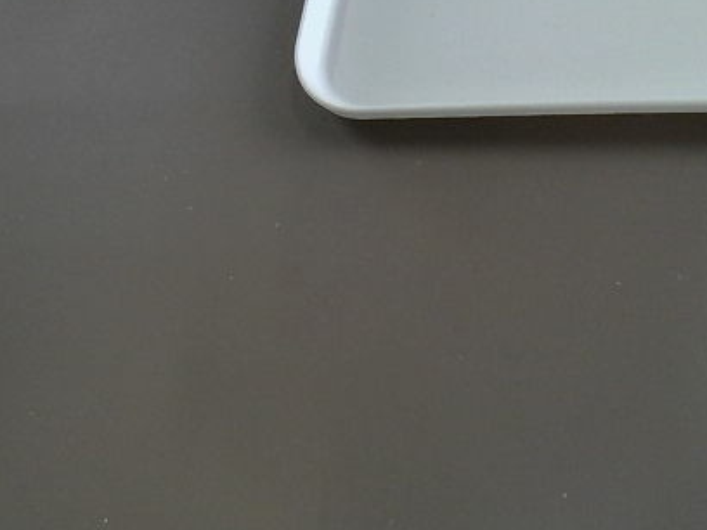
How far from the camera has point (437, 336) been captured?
11.66 inches

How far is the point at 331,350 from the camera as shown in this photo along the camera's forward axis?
309mm

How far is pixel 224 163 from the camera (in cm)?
35.6

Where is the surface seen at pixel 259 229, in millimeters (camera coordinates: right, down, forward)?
(-40, -15, 338)

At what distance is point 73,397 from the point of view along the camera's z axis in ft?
1.126

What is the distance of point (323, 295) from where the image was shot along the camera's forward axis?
1.043 ft

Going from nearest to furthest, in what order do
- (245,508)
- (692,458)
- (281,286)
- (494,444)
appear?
(692,458)
(494,444)
(245,508)
(281,286)

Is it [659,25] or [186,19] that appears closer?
[659,25]

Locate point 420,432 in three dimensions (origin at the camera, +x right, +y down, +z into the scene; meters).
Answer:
(0.024, 0.060, 0.287)

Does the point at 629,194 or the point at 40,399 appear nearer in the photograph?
the point at 629,194

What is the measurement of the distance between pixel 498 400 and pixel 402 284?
0.058 metres

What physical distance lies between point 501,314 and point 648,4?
131 mm

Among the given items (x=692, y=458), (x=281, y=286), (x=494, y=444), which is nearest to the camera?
(x=692, y=458)

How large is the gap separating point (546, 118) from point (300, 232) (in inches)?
4.20

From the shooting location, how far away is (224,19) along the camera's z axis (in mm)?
383

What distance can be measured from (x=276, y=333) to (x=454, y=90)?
0.397 ft

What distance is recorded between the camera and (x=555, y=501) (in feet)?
0.866

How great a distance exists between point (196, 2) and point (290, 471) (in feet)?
0.763

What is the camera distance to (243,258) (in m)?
0.336

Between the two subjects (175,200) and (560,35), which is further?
(175,200)

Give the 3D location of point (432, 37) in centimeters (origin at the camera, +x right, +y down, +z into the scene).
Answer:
(3.3, -9.5, 33.8)

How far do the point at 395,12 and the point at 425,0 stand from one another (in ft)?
0.044

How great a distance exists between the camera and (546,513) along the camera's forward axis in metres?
0.264
